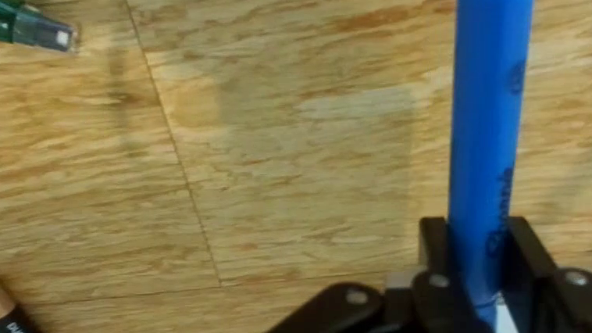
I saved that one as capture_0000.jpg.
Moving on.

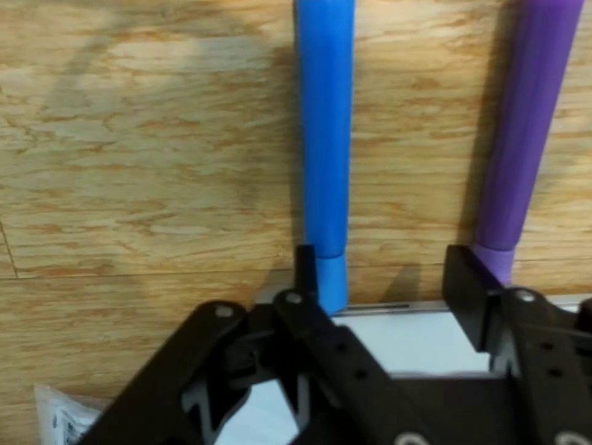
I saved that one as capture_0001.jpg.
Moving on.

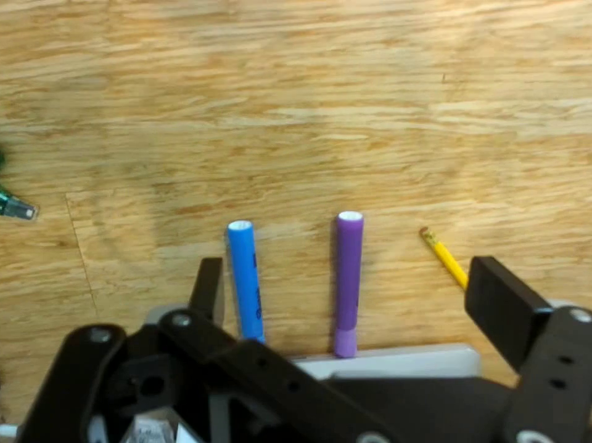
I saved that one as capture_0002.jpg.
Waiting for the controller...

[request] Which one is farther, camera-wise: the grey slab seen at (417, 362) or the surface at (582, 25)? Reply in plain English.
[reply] Of the grey slab seen at (417, 362) and the surface at (582, 25), the more distant from the viewpoint is the grey slab seen at (417, 362).
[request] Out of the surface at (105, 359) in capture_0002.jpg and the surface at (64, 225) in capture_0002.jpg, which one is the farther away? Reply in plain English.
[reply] Looking at the surface at (105, 359) in capture_0002.jpg and the surface at (64, 225) in capture_0002.jpg, the one further back is the surface at (64, 225) in capture_0002.jpg.
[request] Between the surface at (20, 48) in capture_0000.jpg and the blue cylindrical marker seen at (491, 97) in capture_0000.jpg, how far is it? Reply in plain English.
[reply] The vector from the blue cylindrical marker seen at (491, 97) in capture_0000.jpg to the surface at (20, 48) in capture_0000.jpg has a length of 7.3 in.
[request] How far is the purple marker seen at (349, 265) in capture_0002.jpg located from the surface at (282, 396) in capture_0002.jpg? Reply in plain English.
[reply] The vector from the purple marker seen at (349, 265) in capture_0002.jpg to the surface at (282, 396) in capture_0002.jpg has a length of 9.7 in.
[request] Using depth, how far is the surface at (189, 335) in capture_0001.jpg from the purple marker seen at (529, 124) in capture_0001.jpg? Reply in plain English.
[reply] In the real scene, the surface at (189, 335) in capture_0001.jpg and the purple marker seen at (529, 124) in capture_0001.jpg are separated by 5.1 in, point to point.
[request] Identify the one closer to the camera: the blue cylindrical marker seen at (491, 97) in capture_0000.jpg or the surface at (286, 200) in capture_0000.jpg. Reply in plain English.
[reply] Depth-wise, of the blue cylindrical marker seen at (491, 97) in capture_0000.jpg and the surface at (286, 200) in capture_0000.jpg, the nearer is the blue cylindrical marker seen at (491, 97) in capture_0000.jpg.
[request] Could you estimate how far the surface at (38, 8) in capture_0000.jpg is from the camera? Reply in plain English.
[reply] The depth of the surface at (38, 8) in capture_0000.jpg is 9.0 in.
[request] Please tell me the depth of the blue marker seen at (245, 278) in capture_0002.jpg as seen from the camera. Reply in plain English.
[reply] The camera is separated from the blue marker seen at (245, 278) in capture_0002.jpg by 12.6 in.
